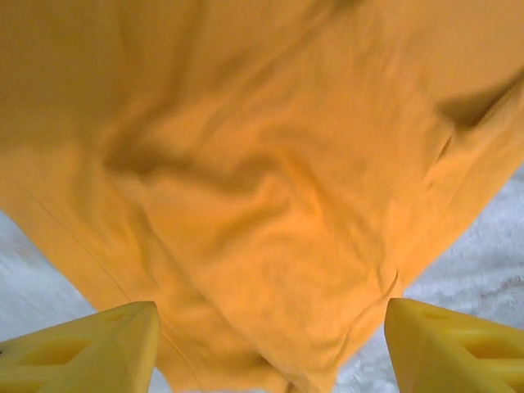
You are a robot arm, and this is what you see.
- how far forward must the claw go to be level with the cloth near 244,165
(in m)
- 0.098 m
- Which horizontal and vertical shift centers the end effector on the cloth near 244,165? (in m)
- left by 0.014 m, then up by 0.011 m
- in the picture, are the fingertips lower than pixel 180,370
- no
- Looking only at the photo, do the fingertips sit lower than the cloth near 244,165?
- yes
